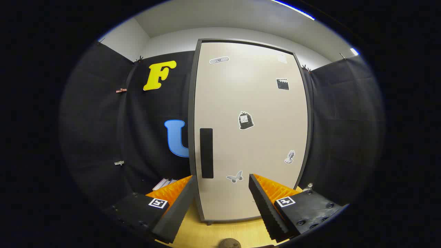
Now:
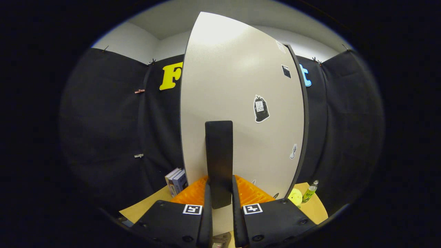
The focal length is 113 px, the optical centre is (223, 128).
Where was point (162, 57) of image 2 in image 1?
[150, 55]
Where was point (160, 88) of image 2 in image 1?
[144, 88]
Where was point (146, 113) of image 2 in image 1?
[127, 115]
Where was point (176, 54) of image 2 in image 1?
[165, 53]
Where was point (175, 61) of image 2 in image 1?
[163, 60]
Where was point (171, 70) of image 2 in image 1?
[157, 69]
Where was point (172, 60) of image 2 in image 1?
[160, 58]
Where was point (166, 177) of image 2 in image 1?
[155, 188]
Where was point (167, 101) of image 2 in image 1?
[150, 103]
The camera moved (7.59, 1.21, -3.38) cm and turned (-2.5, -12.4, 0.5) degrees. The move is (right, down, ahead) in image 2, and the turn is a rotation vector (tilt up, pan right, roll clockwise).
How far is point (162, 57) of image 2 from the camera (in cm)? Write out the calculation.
Same point in image 1: (150, 55)
Lens distortion: too large to triangulate
Estimated depth: about 81.2 cm
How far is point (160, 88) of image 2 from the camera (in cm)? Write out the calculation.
Same point in image 1: (144, 88)
Lens distortion: too large to triangulate
Estimated depth: about 81.7 cm
